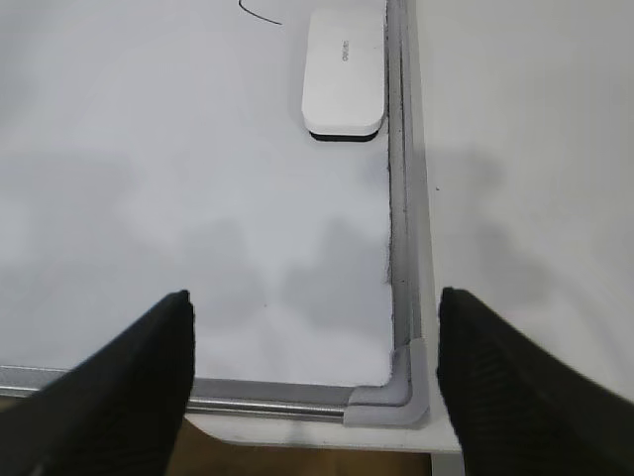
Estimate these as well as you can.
camera-nearest of the spot at column 45, row 33 and the spot at column 42, row 151:
spot at column 42, row 151
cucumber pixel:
not in view
